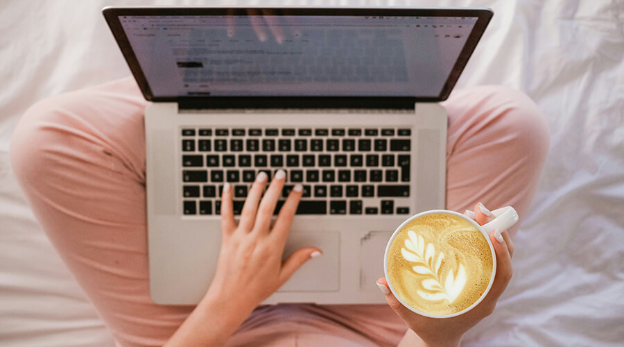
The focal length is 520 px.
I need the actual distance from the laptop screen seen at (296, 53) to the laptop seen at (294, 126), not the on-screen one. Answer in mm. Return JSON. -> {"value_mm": 89}
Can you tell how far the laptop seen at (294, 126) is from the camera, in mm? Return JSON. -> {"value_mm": 612}
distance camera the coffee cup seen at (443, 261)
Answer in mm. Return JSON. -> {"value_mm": 461}
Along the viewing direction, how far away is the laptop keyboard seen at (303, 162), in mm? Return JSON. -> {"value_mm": 616}
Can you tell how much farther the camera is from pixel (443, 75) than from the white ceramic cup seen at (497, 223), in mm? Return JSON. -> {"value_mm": 132}
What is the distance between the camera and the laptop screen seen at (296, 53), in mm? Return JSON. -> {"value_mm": 563}
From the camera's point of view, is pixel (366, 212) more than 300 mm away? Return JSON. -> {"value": true}
